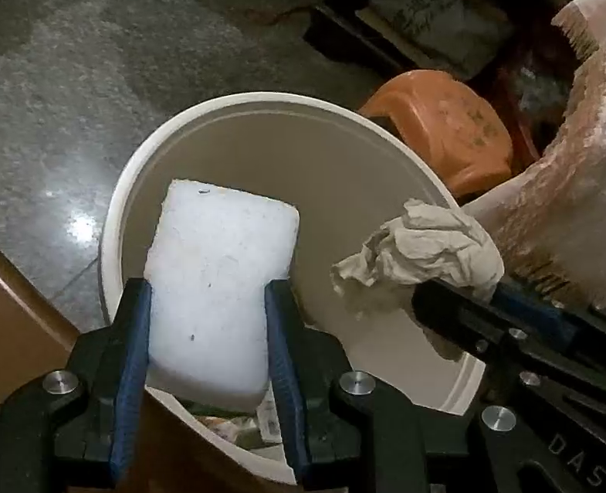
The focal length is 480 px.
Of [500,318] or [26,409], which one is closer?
[26,409]

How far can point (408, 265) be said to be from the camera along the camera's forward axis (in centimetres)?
18.0

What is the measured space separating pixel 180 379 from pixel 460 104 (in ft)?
2.468

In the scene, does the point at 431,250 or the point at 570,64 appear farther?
the point at 570,64

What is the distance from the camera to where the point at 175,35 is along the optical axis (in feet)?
2.774

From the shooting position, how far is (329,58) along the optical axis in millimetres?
982

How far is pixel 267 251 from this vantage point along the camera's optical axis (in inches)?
4.90

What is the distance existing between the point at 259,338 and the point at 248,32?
3.097 feet

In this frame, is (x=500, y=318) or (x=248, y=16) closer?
(x=500, y=318)

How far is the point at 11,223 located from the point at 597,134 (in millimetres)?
705

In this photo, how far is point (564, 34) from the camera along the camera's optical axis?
0.652 m

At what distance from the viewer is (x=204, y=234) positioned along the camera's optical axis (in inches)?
4.85

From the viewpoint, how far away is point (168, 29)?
0.849 meters

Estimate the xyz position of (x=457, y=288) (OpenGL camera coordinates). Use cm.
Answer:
(5.7, -1.6, -16.9)

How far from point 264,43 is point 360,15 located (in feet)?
0.695

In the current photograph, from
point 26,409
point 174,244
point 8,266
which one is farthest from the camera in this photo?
point 8,266

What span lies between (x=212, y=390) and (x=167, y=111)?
727mm

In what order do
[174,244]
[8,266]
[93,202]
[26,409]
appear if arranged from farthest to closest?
[93,202], [8,266], [174,244], [26,409]

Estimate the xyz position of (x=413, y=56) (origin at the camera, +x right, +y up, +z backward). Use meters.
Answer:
(0.229, 0.361, -0.868)

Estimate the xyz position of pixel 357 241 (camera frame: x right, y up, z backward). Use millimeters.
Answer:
(49, 4, -432)

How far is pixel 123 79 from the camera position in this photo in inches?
29.51

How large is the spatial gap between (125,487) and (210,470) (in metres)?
0.027

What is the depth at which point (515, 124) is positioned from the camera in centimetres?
79.9
